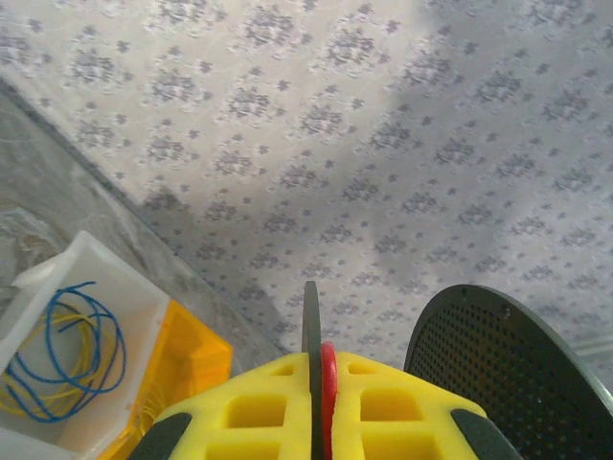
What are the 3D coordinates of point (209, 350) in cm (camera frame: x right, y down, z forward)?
(-13.2, 15.5, 48.4)

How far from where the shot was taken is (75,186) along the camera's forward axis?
0.46 m

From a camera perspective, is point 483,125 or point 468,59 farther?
point 483,125

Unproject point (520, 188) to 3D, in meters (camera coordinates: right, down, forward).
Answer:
(0.286, -0.058, 0.510)

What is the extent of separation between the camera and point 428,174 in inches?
19.64

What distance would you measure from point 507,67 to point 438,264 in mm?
310

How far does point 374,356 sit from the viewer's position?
2.632ft

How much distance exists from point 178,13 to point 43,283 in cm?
28.6

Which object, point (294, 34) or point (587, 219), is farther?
point (587, 219)

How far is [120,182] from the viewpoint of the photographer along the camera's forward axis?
1.691ft

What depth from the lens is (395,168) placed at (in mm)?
493

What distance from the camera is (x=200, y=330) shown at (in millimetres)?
455

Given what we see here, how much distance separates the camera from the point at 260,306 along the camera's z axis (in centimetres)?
69.5

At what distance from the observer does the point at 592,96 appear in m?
0.42

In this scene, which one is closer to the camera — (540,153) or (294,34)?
(294,34)

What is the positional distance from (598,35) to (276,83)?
339mm

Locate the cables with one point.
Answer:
(328, 379)

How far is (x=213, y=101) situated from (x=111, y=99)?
0.392 ft
